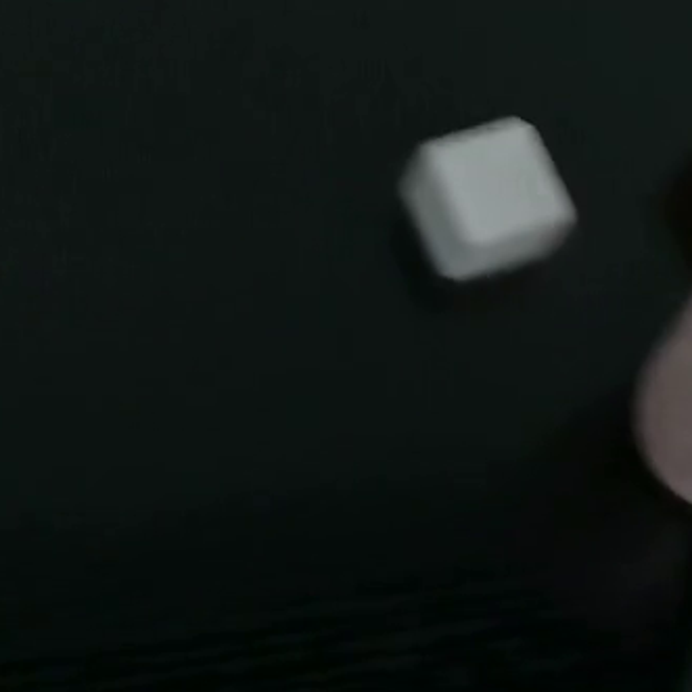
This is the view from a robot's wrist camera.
<question>Quick check: width of the white cube? Tell me briefly.</question>
<answer>Close to 1.9 inches.</answer>
